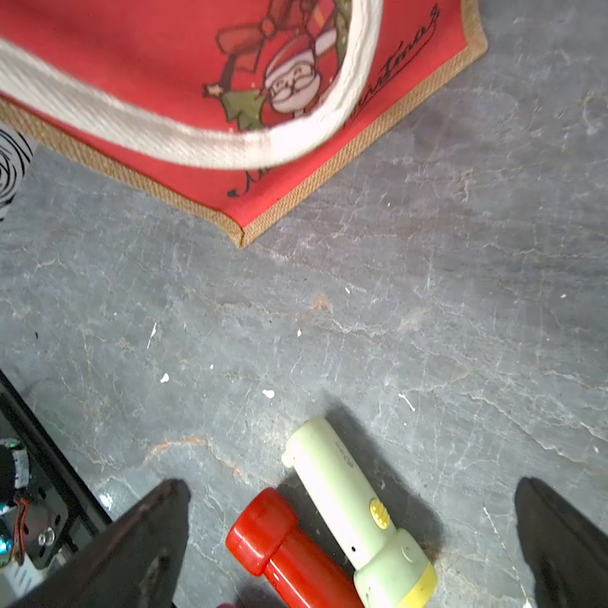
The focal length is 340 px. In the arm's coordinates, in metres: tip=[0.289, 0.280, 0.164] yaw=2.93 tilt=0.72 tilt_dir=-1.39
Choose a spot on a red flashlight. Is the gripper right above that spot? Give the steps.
Red flashlight: at (267, 541)
Spot straight below the gripper: (426, 423)
Offset right in the image ≈ -0.102 m
Offset up in the image ≈ -0.071 m
Image right, in the arm's axes = (cos(yaw), sin(yaw)) = (cos(2.93), sin(2.93)) = (-0.978, 0.210)
Image up, in the arm's axes = (-sin(yaw), cos(yaw)) = (-0.210, -0.978)
Move = offset right × image right + offset up × image up = -0.102 × (-0.978, 0.210) + (-0.071) × (-0.210, -0.978) = (0.115, 0.048) m
New position = tip + move = (0.289, 0.280) + (0.115, 0.048) = (0.404, 0.328) m
Length of the move = √(0.115² + 0.048²) = 0.125 m
Lined up (within 0.02 m)? 0.125 ≥ 0.02, so no
